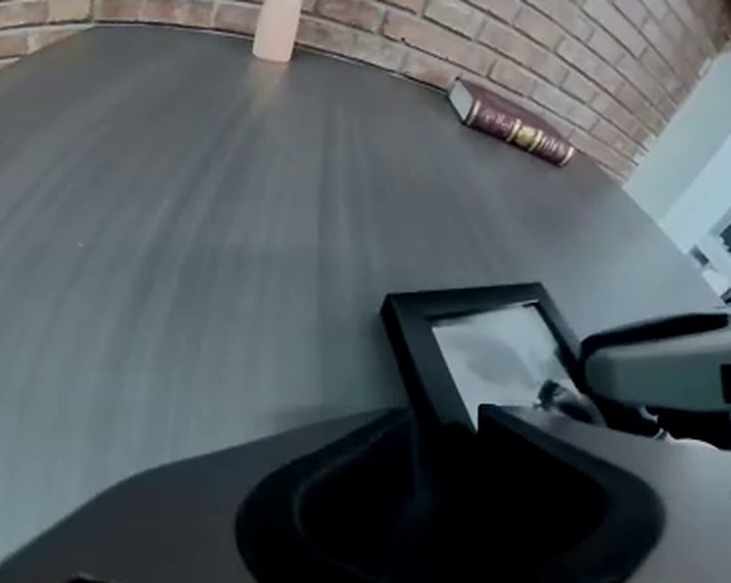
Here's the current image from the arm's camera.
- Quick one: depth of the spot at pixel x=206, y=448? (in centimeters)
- 9.8 cm.
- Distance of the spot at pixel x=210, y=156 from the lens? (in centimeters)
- 19.7 cm.
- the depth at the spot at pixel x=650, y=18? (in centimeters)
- 33.0 cm.
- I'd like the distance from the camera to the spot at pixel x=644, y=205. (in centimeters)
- 66.9 cm.
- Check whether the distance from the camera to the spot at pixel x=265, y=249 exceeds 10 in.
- No.
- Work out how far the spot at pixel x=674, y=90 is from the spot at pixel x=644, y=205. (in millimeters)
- 383 mm.
